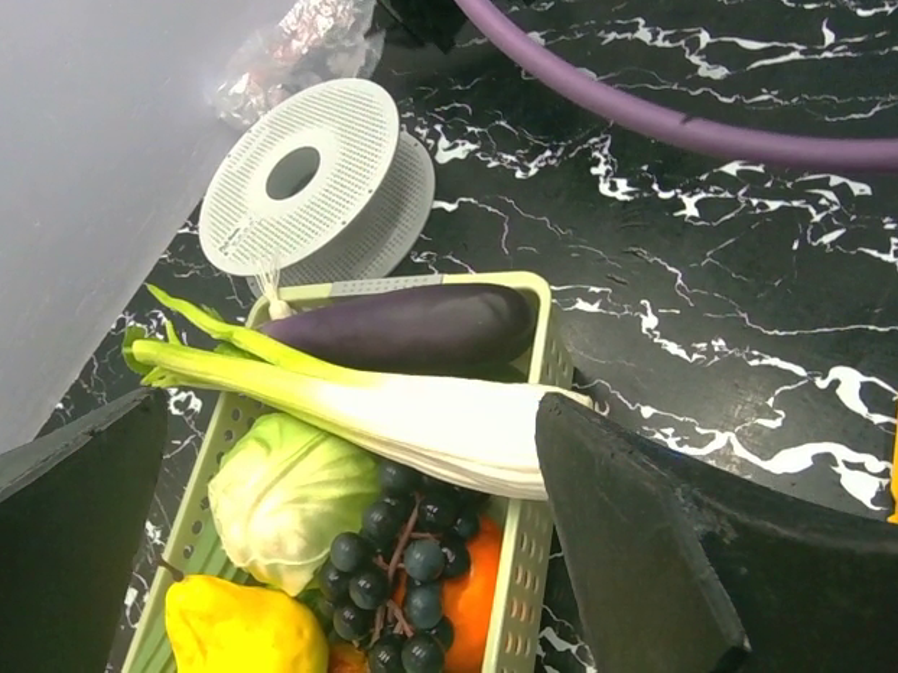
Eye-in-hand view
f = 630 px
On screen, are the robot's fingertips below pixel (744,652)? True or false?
False
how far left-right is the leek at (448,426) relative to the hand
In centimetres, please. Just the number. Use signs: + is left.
-3.8
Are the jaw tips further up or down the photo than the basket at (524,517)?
Up
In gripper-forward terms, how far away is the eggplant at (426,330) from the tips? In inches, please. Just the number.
5.0
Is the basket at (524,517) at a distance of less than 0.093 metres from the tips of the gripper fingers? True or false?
False
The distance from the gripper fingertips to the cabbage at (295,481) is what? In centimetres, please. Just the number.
16.3
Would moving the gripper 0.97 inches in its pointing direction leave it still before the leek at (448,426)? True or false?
True
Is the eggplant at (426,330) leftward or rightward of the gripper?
right
